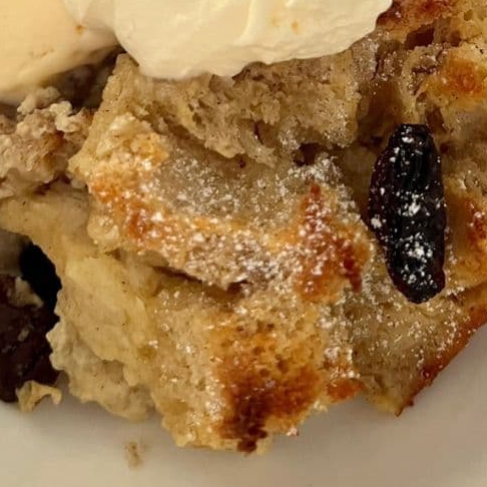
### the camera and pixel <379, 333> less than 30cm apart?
Yes

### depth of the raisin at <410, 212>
Approx. 18.6cm

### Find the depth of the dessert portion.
Approx. 19.6cm

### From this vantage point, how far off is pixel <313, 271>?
Approx. 18.5cm

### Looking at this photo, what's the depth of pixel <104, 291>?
Approx. 19.4cm

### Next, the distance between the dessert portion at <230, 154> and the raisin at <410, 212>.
Approx. 2.7cm

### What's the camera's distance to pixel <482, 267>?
Approx. 19.0cm

